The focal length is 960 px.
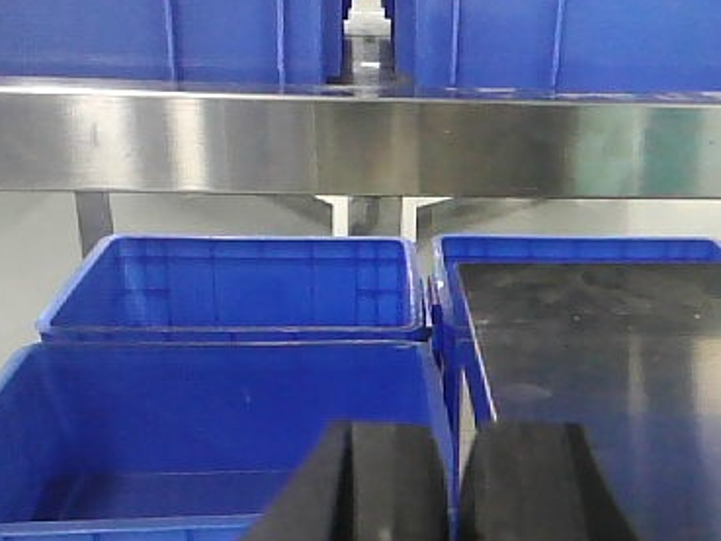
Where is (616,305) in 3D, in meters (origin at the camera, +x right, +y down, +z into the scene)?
(0.149, 0.020, 0.552)

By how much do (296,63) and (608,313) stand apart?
24.1 cm

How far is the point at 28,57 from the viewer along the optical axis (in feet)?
1.952

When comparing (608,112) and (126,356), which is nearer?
(608,112)

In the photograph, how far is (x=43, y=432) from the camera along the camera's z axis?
99.5 cm

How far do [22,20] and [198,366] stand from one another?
0.496 m

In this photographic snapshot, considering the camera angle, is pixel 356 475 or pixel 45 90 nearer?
pixel 356 475

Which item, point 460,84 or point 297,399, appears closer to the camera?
point 460,84

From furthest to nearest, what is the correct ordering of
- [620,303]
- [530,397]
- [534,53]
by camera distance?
[534,53]
[620,303]
[530,397]

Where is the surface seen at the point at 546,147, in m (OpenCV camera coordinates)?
(0.111, -0.074, 0.568)

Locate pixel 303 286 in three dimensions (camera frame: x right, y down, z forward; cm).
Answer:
(-7.1, 2.0, 123.3)

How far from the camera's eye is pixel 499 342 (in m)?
0.506

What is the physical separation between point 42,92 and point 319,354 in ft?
1.667

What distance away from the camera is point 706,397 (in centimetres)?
44.7

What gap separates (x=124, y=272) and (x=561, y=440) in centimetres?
119.1

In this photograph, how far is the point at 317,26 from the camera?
58.8 centimetres

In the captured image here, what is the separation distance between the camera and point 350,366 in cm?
101.1

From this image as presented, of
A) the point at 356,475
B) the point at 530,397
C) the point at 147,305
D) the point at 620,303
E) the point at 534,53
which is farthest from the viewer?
the point at 147,305

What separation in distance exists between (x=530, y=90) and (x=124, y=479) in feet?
2.148

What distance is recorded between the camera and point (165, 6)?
0.582m

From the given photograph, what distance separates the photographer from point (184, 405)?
1027mm

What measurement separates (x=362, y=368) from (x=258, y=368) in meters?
0.108

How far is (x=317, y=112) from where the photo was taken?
1.842ft
